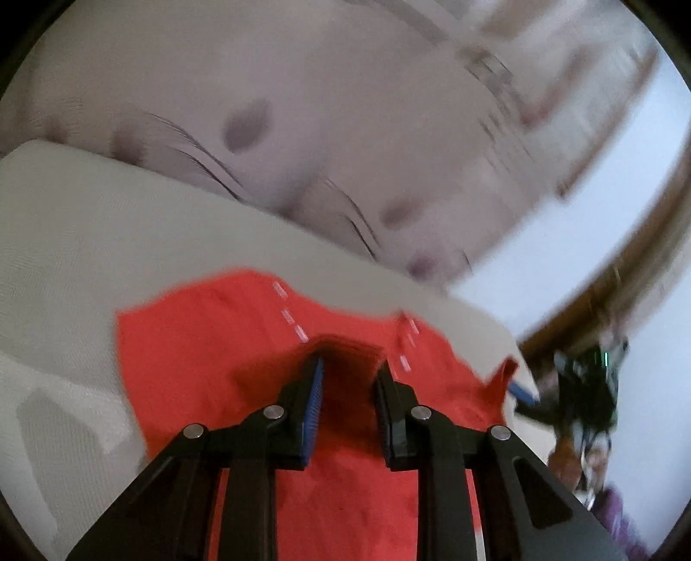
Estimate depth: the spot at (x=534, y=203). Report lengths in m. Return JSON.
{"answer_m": 0.378}
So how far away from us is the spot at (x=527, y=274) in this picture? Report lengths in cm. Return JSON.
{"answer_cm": 55.1}
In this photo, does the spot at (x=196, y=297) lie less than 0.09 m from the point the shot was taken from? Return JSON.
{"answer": false}
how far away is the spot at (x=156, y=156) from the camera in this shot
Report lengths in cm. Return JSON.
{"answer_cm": 24.1}
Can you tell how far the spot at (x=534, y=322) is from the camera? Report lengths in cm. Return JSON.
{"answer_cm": 76.5}
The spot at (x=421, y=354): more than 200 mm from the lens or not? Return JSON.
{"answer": true}
